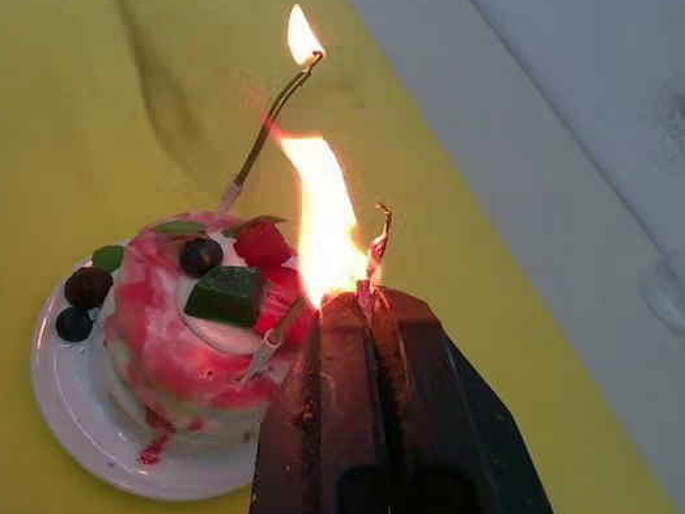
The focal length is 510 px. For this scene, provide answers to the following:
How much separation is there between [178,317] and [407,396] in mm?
122

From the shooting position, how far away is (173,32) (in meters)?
0.388

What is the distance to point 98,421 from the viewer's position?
19.3cm

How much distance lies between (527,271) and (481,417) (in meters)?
0.416

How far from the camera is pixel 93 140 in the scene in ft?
0.977

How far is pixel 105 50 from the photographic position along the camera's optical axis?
1.123ft

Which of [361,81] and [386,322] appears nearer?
[386,322]

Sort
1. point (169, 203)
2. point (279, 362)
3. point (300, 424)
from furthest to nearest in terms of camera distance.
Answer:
point (169, 203) > point (279, 362) > point (300, 424)

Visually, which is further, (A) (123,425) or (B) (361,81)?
(B) (361,81)

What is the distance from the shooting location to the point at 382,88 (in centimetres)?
49.6

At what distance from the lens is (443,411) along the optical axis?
65 millimetres

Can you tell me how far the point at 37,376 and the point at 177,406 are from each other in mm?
67

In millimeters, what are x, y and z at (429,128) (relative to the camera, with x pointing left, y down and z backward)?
(-85, -125, -500)

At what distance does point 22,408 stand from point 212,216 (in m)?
0.115

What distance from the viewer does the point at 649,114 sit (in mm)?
662

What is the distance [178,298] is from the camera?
0.172m

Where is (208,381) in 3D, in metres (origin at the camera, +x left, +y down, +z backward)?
(0.044, 0.041, -0.166)

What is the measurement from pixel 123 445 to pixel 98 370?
0.030m

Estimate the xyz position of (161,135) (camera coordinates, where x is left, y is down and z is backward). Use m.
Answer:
(0.118, -0.079, -0.327)

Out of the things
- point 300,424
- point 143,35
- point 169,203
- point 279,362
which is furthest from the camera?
point 143,35

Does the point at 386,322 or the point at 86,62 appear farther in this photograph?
the point at 86,62

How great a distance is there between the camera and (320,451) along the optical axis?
0.061 meters

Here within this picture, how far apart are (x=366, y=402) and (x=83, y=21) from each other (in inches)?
15.08
